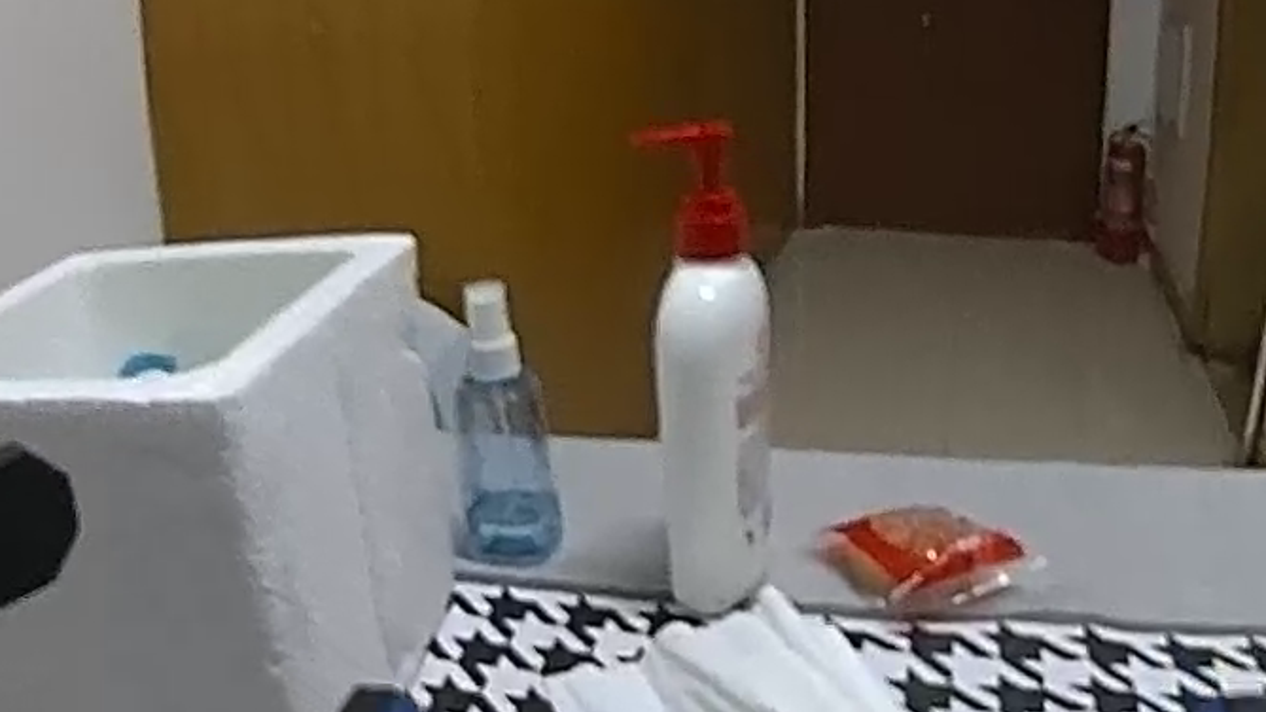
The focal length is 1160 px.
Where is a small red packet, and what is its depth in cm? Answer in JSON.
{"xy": [914, 557], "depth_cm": 48.3}
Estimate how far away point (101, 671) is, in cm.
31.2
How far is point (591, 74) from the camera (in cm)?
187.6
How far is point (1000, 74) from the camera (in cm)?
375.8
